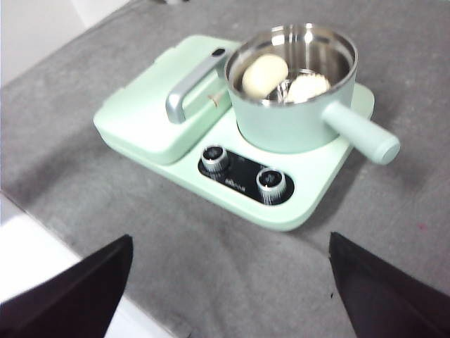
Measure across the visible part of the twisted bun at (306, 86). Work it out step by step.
Physical size ≈ 4.9 cm
Edge pixels: (287, 96), (324, 77)
Apparent size = √((324 - 287)² + (96 - 77)²) = 42 px
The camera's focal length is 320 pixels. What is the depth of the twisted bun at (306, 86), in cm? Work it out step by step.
Depth = focal length × physical size / apparent size = 320 × 4.9 / 42 = 37.3 cm
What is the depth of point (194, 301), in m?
0.365
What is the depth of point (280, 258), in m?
0.376
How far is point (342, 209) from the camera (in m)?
0.400
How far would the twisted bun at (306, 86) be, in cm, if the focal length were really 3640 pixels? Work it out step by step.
Depth = focal length × physical size / apparent size = 3640 × 4.9 / 42 = 424.7 cm
